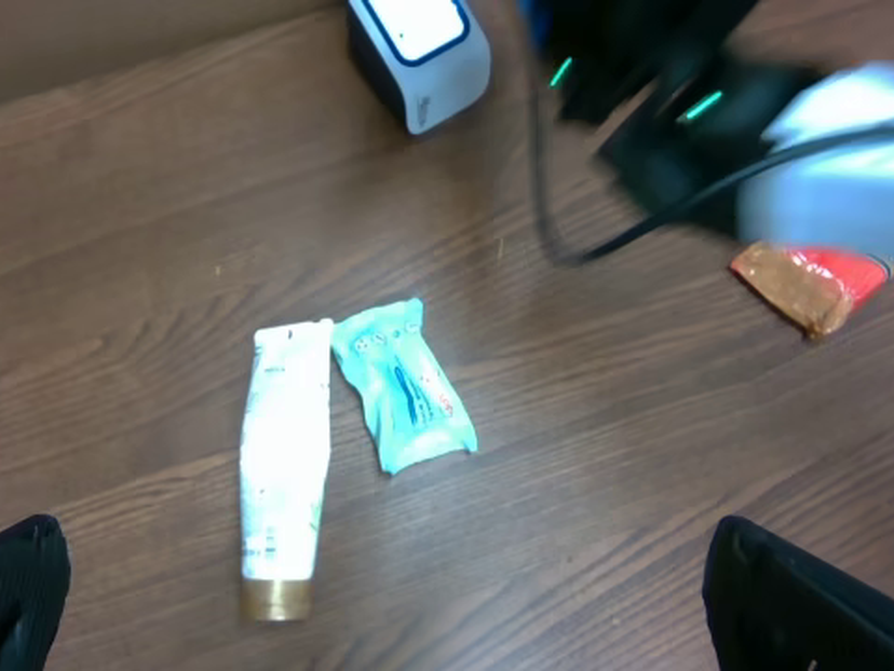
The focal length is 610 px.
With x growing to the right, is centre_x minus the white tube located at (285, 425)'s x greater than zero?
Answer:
yes
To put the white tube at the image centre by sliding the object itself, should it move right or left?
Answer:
right
